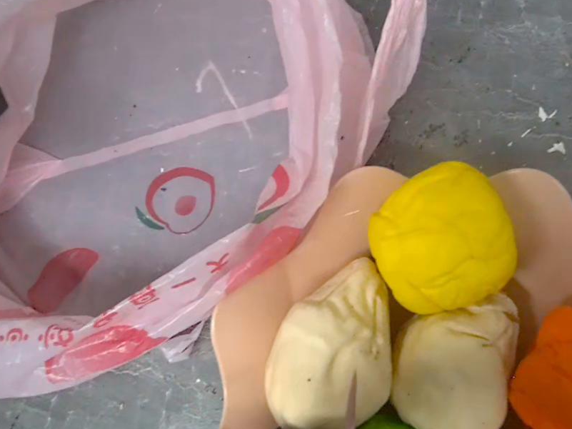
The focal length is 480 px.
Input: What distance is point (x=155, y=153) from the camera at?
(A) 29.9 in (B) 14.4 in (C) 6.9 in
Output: B
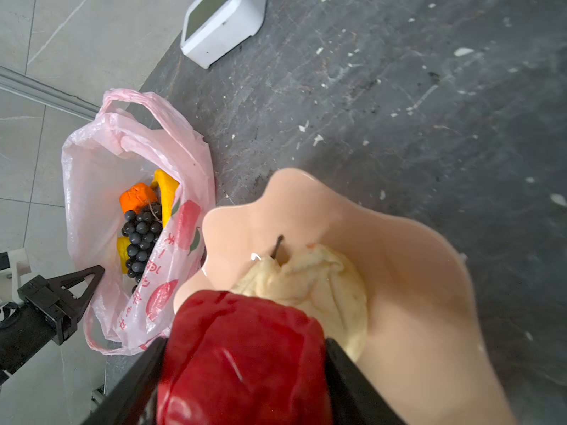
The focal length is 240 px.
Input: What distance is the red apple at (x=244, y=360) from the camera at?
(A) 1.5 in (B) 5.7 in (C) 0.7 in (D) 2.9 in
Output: D
